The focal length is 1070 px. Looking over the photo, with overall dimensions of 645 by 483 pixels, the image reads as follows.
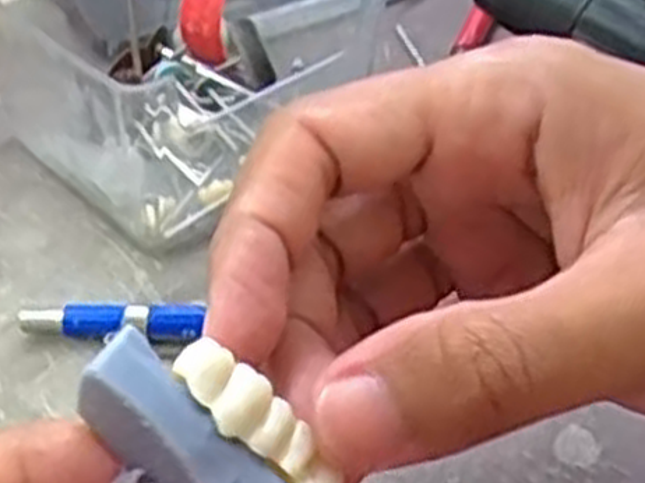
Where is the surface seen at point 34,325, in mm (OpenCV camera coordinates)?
(-74, 22, 274)

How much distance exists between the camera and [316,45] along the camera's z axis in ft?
1.316

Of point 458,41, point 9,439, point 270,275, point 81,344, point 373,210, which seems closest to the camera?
point 9,439

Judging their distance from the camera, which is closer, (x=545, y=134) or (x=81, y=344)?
(x=545, y=134)

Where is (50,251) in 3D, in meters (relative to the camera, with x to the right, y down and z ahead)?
(-0.078, 0.003, 0.305)

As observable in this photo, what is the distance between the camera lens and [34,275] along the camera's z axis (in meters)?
0.297

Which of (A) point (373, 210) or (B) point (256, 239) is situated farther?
(A) point (373, 210)

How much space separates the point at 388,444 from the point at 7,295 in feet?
0.521

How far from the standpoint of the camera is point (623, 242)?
172 mm

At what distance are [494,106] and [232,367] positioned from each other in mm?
63

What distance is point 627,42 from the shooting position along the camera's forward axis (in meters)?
0.335

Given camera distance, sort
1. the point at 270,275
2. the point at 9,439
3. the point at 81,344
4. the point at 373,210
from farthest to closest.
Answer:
the point at 81,344
the point at 373,210
the point at 270,275
the point at 9,439

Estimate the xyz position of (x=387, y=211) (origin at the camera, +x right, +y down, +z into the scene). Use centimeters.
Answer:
(1.2, -0.6, 20.4)

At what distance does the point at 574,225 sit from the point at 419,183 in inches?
1.19

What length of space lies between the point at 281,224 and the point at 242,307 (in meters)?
0.017

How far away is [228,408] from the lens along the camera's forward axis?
0.520 feet

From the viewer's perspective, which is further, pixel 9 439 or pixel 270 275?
pixel 270 275

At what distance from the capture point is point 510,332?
0.162m

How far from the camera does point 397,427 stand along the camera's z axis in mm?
165

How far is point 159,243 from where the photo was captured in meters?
0.299

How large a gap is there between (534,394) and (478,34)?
22.7 cm

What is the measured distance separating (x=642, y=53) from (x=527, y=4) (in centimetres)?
4.0

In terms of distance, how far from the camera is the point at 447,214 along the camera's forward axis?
20.3 cm
